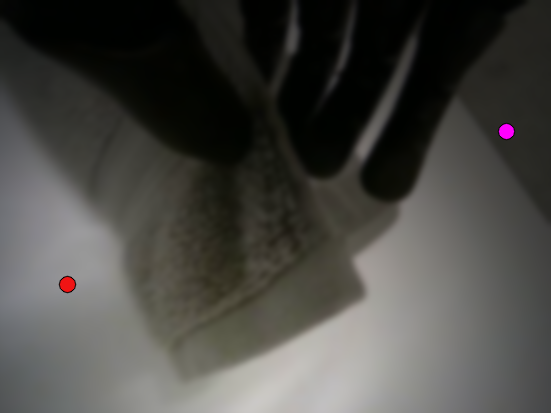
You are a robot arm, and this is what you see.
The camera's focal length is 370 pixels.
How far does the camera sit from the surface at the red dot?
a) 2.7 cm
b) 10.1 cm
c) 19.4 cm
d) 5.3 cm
c) 19.4 cm
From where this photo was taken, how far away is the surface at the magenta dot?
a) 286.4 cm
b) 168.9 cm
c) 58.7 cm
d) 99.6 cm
c) 58.7 cm
